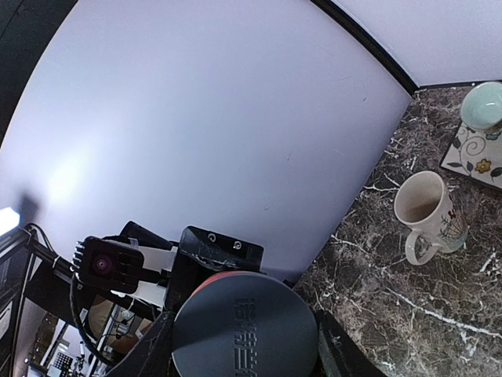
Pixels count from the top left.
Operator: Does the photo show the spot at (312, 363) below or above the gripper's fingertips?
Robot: Below.
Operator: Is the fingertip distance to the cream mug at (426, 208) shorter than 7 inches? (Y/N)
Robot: N.
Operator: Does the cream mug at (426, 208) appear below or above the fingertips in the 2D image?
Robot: Above.
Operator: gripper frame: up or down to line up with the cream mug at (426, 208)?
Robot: Down.
